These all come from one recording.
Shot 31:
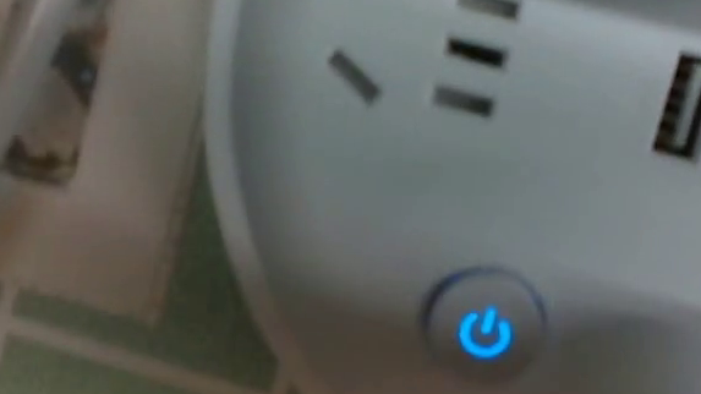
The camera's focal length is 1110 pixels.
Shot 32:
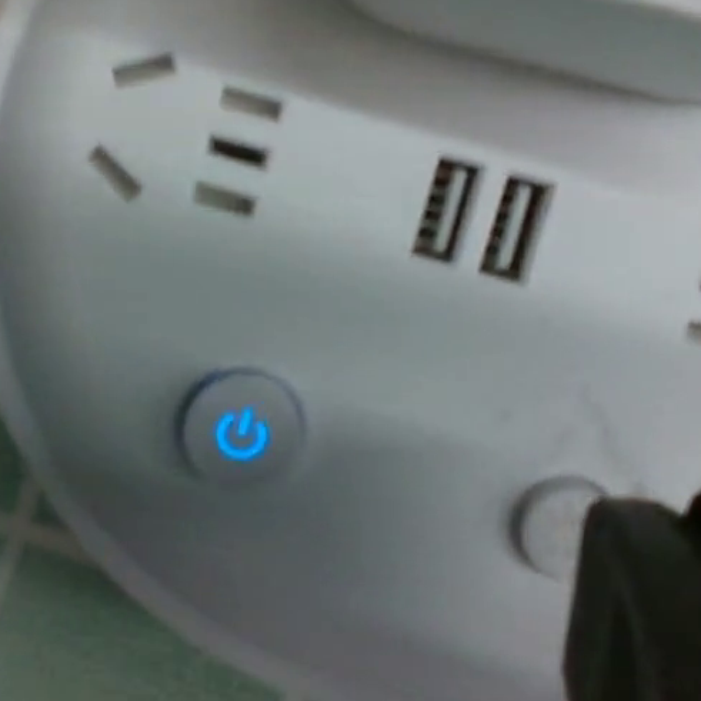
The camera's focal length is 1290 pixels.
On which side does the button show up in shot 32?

Left.

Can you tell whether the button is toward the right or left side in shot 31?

Right.

